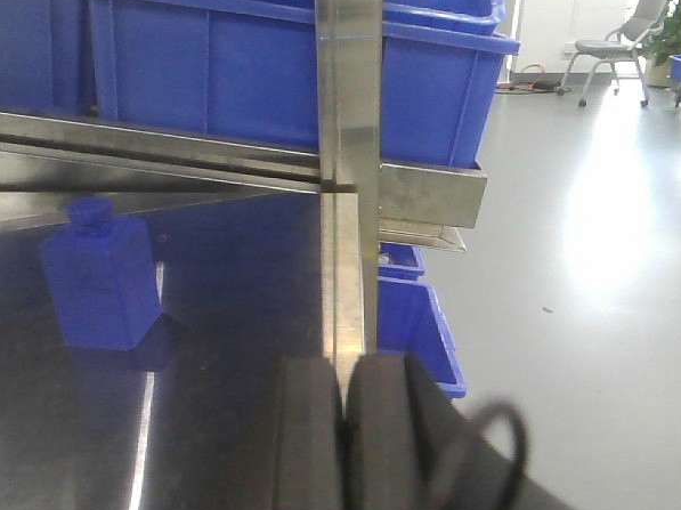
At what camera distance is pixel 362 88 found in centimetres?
55.0

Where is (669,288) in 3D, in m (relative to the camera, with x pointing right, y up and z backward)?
(1.052, -0.106, -1.803)

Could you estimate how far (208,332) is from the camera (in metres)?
0.37

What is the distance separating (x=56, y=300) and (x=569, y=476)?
1132 mm

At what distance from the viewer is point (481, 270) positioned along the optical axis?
1919 mm

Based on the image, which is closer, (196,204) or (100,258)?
(100,258)

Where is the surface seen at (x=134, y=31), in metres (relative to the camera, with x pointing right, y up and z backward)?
(-0.220, 0.239, -0.598)

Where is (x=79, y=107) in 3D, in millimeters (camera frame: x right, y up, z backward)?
(-324, 183, -700)

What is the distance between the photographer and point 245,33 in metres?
0.60

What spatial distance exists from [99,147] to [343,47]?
0.30m

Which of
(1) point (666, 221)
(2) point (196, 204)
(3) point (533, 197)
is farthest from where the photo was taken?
(3) point (533, 197)

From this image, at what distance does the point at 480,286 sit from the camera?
1831 mm

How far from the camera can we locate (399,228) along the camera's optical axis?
68.3 centimetres

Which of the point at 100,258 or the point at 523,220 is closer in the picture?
the point at 100,258

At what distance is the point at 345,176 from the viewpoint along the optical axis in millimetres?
595

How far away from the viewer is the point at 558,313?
169.4 centimetres

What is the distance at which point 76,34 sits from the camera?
0.66m

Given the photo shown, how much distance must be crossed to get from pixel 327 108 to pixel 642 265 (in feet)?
5.71

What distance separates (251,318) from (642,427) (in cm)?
121.9

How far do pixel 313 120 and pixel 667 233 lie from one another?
1982 millimetres

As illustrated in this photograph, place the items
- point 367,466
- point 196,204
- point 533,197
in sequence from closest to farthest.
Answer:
point 367,466 → point 196,204 → point 533,197

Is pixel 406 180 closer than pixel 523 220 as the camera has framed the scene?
Yes

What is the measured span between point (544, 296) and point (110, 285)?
164.8 centimetres
